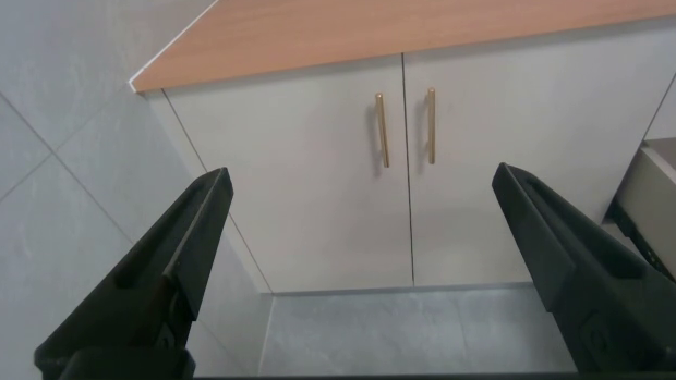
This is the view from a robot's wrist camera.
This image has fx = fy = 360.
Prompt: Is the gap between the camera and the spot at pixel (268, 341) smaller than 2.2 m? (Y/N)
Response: Y

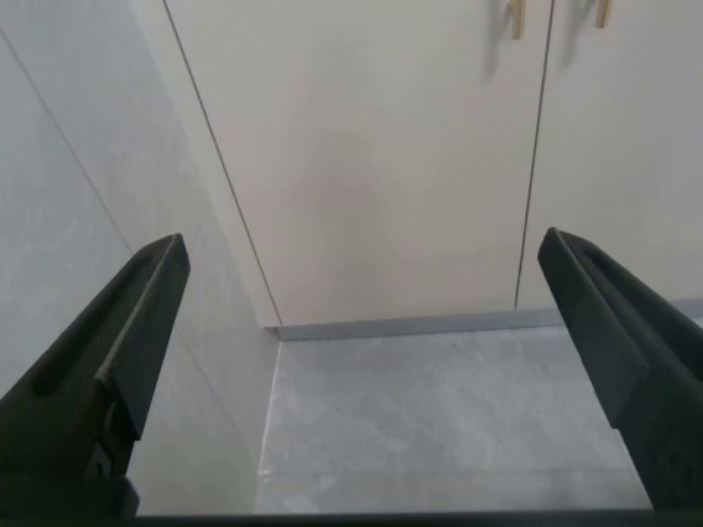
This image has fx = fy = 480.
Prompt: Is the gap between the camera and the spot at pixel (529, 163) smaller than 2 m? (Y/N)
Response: Y

